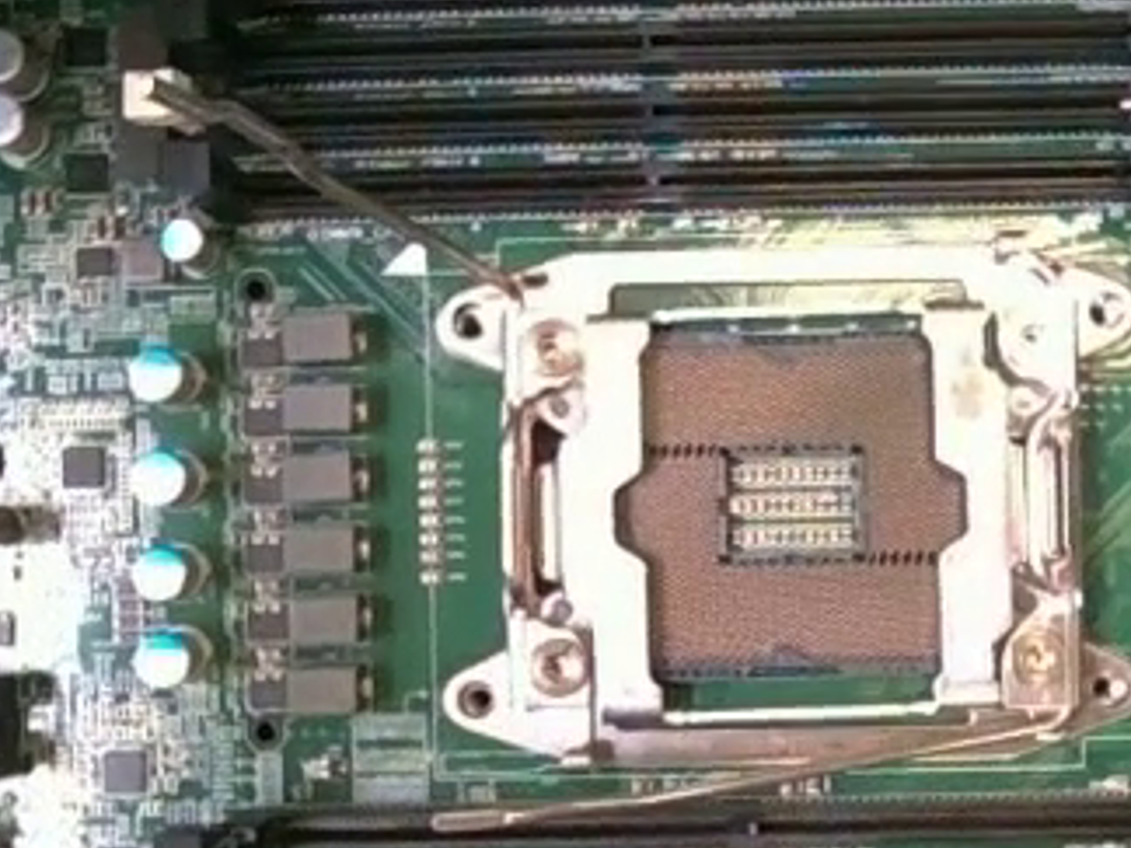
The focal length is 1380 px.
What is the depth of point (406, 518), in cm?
20.7
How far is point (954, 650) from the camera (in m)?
0.20
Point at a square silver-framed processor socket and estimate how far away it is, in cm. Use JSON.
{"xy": [790, 521], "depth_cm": 20.5}
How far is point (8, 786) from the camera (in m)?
0.21
